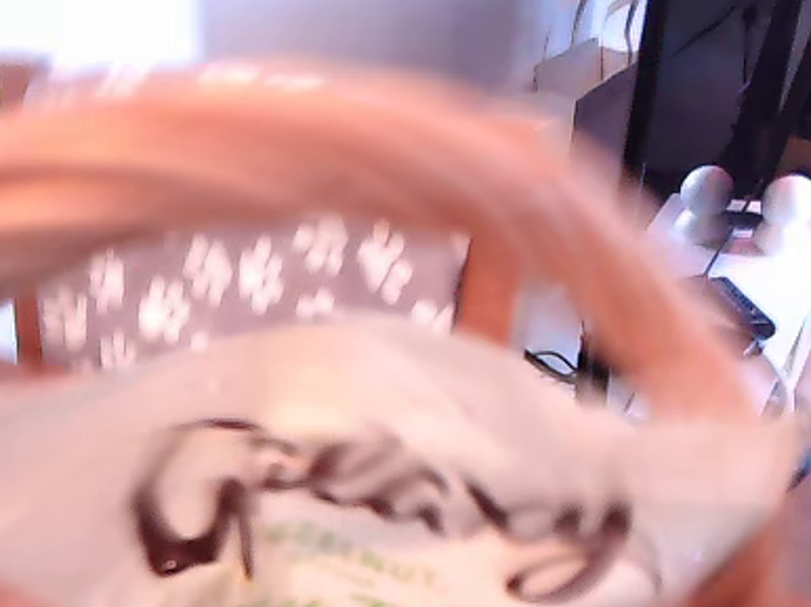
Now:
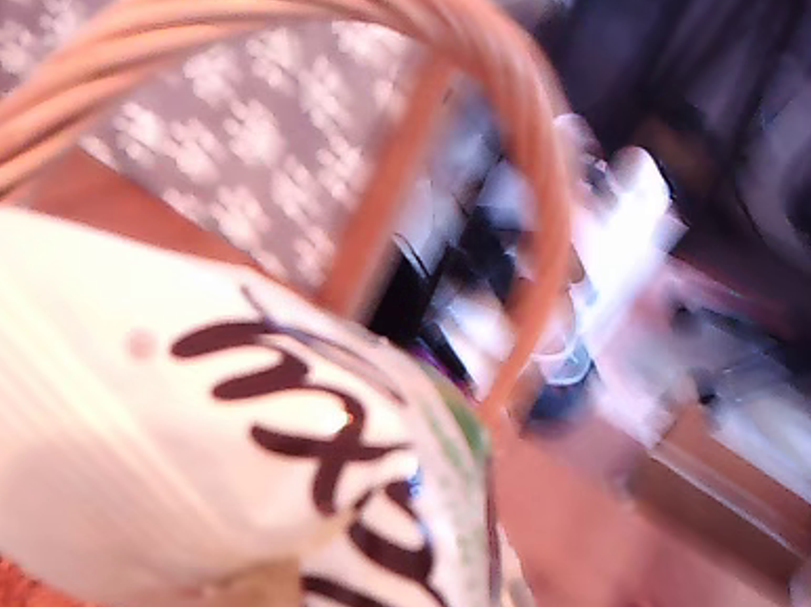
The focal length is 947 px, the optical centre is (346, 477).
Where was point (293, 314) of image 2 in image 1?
moved
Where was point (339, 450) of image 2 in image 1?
moved
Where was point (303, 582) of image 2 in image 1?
moved
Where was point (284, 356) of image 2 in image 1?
moved
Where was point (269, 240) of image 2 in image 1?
hidden
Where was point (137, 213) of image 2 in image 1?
hidden
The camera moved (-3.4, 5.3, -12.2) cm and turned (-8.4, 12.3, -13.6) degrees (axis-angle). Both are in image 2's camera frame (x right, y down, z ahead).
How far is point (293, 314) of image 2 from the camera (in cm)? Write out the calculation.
Same point in image 1: it moved, so can't triangulate
Depth: about 10.1 cm
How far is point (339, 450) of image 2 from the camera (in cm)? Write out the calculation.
Same point in image 1: it moved, so can't triangulate
Depth: about 8.9 cm
